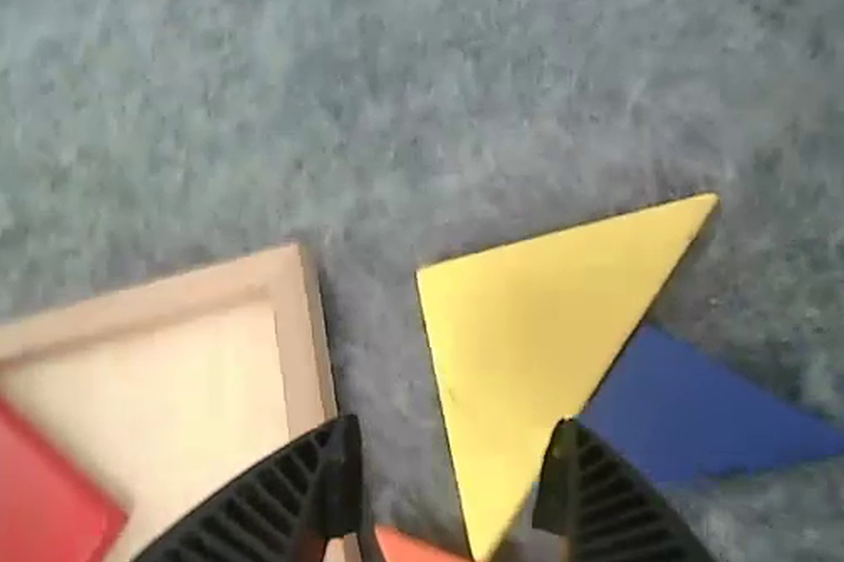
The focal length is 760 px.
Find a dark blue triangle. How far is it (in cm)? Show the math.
Position in the image: (687, 420)
Endpoints: (690, 481), (747, 382)
Span in the image = sqrt((747 - 690)**2 + (481 - 382)**2) = 114 px
Real span ~ 2.3 cm
Depth = focal length * real span / span in the image = 760 * 2.3 / 114 = 15.3 cm
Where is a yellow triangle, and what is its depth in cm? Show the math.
Position in the image: (529, 319)
Endpoints: (423, 268), (598, 380)
Span in the image = sqrt((598 - 423)**2 + (380 - 268)**2) = 208 px
Real span ~ 4.8 cm
Depth = focal length * real span / span in the image = 760 * 4.8 / 208 = 17.5 cm
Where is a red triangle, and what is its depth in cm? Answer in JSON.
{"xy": [41, 525], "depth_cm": 20.3}
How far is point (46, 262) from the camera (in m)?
0.23
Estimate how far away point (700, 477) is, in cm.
15.8
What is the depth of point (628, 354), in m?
0.17
